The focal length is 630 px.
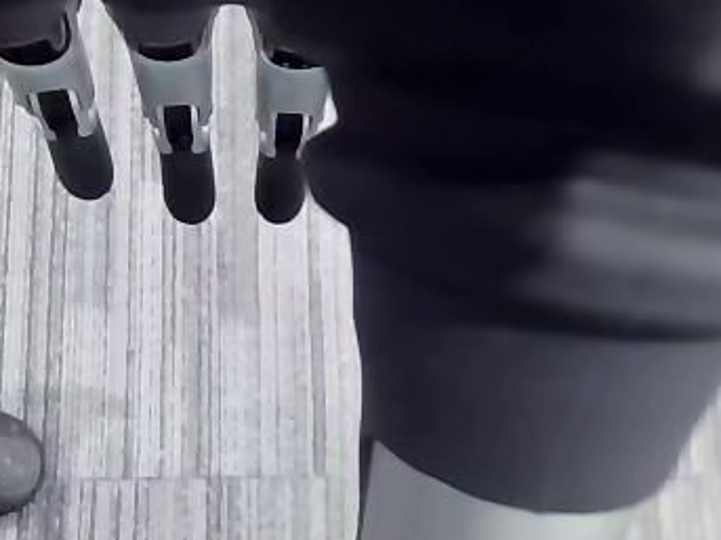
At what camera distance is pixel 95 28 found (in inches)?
17.50

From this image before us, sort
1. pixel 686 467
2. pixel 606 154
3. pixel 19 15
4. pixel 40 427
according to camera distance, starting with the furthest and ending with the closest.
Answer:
pixel 686 467
pixel 40 427
pixel 19 15
pixel 606 154

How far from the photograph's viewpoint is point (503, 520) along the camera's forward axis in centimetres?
6.5

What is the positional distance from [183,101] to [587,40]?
11.8 centimetres

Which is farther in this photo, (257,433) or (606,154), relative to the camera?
(257,433)

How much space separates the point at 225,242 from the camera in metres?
0.46

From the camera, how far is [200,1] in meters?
0.08

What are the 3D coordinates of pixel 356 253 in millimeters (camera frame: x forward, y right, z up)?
(64, -1, 2)

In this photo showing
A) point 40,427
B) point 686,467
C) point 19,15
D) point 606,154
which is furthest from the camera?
point 686,467

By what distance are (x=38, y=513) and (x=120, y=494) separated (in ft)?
0.16

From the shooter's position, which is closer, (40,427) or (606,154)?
(606,154)

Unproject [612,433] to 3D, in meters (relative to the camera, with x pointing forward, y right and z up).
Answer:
(0.062, 0.024, -0.016)

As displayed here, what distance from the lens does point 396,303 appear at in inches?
2.43

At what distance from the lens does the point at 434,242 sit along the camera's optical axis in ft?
0.19

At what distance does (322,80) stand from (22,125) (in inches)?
14.14

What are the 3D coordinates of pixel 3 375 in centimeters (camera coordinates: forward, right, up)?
(37.7, -22.3, -6.5)

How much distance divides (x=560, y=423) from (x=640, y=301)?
0.01 m

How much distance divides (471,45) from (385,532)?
52 mm

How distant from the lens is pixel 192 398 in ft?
1.41

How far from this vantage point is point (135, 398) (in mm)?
412

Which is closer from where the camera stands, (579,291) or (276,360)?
(579,291)

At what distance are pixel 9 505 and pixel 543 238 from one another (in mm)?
394

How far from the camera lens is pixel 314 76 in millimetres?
127
